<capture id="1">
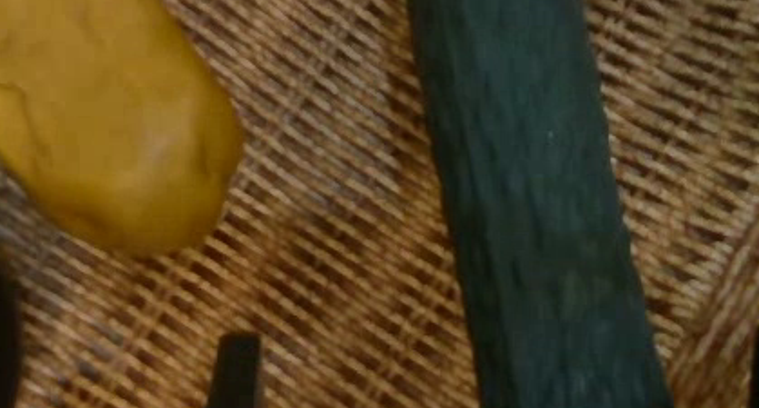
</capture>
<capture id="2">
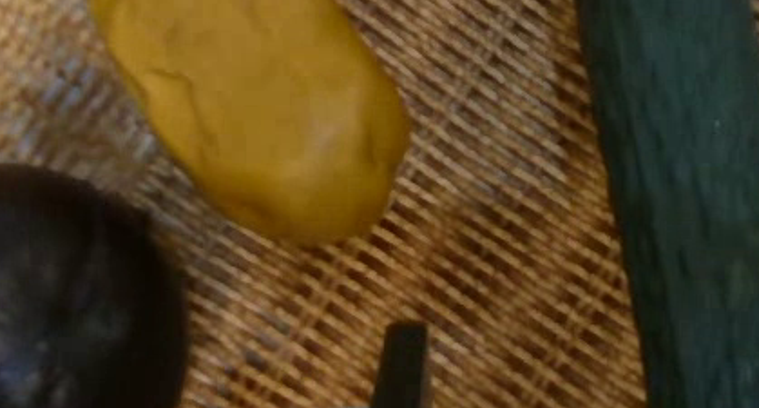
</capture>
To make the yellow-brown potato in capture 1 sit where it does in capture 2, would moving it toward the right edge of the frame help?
yes
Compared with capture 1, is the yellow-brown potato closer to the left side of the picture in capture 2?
no
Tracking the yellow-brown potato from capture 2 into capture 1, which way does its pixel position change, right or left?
left
